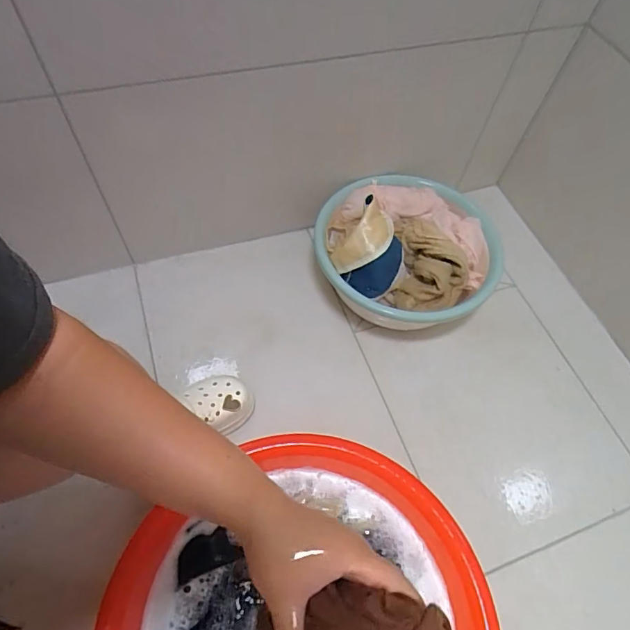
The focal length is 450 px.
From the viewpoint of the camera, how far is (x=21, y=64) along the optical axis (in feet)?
2.148

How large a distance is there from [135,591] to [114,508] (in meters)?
0.223

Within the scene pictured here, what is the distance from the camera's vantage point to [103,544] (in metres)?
0.747

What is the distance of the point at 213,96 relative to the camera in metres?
0.825

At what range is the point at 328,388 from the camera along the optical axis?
37.65 inches

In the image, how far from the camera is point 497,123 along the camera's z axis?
114.1 cm

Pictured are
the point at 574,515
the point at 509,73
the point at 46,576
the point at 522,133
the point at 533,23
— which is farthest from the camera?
the point at 522,133

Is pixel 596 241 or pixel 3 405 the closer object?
pixel 3 405

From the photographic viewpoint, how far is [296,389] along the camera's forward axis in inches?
37.78

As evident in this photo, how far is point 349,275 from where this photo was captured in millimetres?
890

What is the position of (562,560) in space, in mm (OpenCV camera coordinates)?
(429, 426, 775)

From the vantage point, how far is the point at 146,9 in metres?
0.595

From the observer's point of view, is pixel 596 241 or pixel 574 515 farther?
pixel 596 241

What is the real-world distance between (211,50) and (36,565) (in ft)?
2.877

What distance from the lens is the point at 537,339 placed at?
102.1 cm

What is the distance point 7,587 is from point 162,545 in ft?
1.051

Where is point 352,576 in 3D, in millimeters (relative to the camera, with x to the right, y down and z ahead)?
(24, 170, 290)

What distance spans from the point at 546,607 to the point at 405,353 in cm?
49.7

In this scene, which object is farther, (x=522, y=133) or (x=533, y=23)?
(x=522, y=133)

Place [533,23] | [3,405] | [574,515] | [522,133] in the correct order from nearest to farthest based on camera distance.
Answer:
1. [3,405]
2. [574,515]
3. [533,23]
4. [522,133]

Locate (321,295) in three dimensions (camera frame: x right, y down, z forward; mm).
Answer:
(14, -45, 1027)

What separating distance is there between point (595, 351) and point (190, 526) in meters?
0.937

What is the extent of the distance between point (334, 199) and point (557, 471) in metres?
0.704
